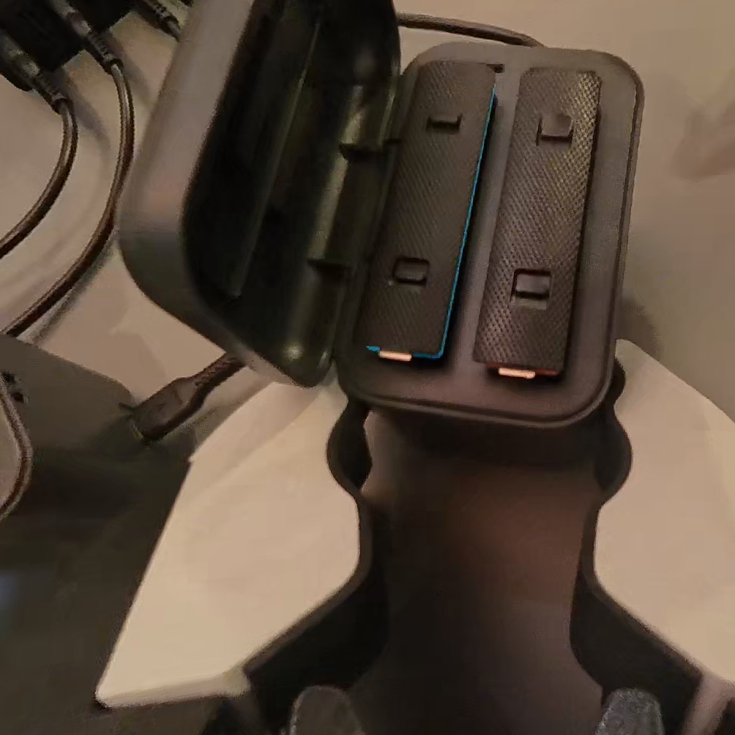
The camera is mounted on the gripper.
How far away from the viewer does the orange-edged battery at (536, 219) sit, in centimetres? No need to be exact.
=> 10 cm or so.
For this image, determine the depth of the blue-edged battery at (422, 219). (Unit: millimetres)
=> It's 102 mm away.
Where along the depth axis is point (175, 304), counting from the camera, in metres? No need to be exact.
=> The camera is 0.08 m from point (175, 304).
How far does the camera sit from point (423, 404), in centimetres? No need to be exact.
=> Around 10 cm.
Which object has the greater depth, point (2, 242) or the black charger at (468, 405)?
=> Point (2, 242).
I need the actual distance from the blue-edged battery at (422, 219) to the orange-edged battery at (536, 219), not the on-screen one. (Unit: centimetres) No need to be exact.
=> Just about 2 cm.
